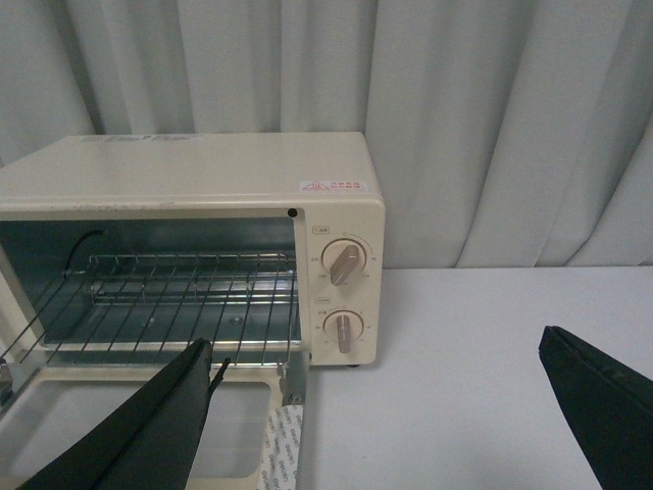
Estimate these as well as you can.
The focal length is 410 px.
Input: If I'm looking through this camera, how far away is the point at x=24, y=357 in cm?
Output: 38.7
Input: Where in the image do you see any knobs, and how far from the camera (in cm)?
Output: x=346, y=263, 32.6 centimetres
